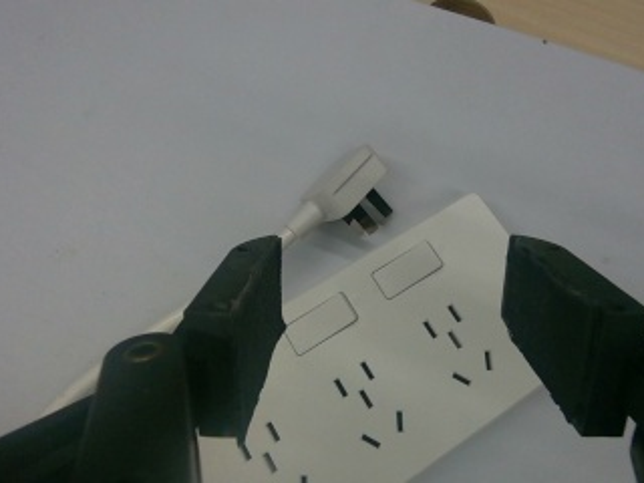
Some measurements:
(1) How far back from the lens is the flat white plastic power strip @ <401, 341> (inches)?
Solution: 7.0 in
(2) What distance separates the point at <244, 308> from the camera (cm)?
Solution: 7.5 cm
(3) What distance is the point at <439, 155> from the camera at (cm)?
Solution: 22.9 cm
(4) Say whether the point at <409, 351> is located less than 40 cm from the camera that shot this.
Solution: Yes
